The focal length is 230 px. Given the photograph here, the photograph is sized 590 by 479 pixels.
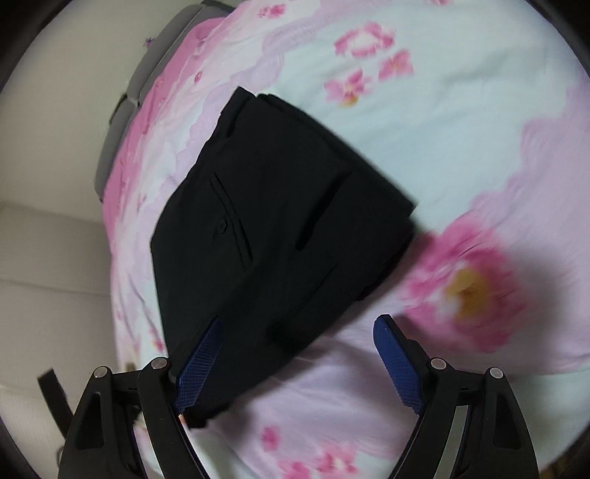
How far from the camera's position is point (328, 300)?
0.129 m

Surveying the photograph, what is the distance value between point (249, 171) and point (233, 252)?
72 millimetres

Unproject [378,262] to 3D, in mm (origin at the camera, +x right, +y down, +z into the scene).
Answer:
(42, 5, 113)

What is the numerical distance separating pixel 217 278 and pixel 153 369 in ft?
0.459

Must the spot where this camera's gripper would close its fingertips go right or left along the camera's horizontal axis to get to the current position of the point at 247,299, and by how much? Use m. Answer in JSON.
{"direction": "left", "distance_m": 0.038}

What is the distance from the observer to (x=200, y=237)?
0.229 m

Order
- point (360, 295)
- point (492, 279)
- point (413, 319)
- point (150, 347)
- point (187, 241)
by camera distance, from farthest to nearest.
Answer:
point (150, 347) > point (187, 241) > point (360, 295) > point (413, 319) > point (492, 279)

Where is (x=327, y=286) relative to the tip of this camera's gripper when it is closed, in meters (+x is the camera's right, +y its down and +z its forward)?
(0.017, -0.018, 0.000)

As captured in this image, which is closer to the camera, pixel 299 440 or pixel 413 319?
pixel 413 319

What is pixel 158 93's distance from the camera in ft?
2.680

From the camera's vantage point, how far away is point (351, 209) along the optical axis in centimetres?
12.6

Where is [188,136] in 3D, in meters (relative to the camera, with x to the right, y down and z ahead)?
(-0.196, -0.213, 0.340)

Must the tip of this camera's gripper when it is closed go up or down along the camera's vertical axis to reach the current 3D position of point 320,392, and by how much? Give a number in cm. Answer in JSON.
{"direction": "down", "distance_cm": 6.1}

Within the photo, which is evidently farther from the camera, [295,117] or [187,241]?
[187,241]

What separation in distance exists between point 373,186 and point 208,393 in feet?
0.754

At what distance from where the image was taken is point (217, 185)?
216 millimetres

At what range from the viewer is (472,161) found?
0.296 ft

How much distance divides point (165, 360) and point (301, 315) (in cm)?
8.6

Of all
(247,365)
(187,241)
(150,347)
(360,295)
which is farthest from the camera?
(150,347)

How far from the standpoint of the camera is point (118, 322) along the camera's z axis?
71.9 centimetres

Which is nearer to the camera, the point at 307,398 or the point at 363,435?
the point at 363,435

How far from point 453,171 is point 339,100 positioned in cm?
11.0

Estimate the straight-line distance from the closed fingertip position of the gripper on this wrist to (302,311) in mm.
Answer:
8

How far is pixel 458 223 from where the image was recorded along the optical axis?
0.316 feet

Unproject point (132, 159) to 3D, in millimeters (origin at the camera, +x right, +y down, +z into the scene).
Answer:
(-877, -506, 910)

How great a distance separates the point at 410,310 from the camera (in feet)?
0.356

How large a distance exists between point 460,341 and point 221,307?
0.585 feet
